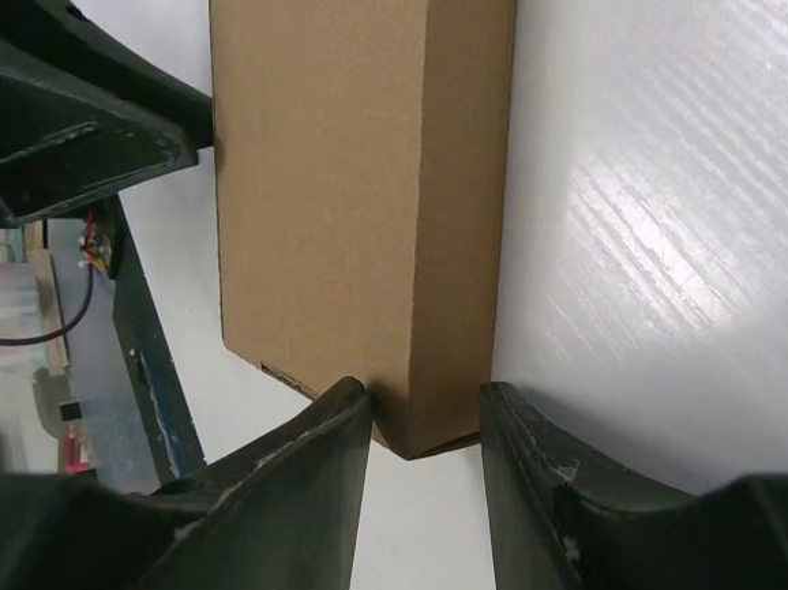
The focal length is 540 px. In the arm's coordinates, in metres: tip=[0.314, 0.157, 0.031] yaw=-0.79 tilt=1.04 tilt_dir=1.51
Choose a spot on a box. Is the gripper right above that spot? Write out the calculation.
Box: pixel (361, 112)
Where the gripper would land: (423, 390)
Error right in the picture ≈ -0.012 m
Error up in the picture ≈ 0.074 m
Picture right, in the arm's axes = (cos(yaw), sin(yaw)) = (cos(-0.79), sin(-0.79)) = (0.704, -0.710)
Picture up, in the arm's axes = (-sin(yaw), cos(yaw)) = (0.710, 0.704)
Move = error right × picture right + error up × picture up = -0.012 × (0.704, -0.710) + 0.074 × (0.710, 0.704) = (0.044, 0.061) m
New position = tip + move = (0.314, 0.157) + (0.044, 0.061) = (0.358, 0.218) m
Distance to move = √(0.044² + 0.061²) = 0.075 m
Lined up (within 0.02 m)? 0.075 ≥ 0.02, so no
